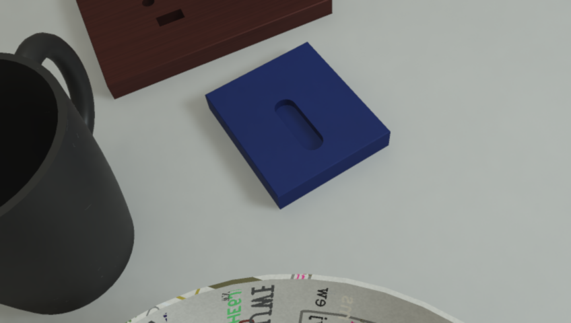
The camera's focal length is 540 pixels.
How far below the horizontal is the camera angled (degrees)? About 58 degrees
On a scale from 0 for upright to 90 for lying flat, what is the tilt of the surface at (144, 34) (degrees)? About 90 degrees
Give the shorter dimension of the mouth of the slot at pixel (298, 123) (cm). About 1 cm
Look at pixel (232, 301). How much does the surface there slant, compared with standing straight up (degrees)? About 25 degrees
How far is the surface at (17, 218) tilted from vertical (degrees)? About 0 degrees
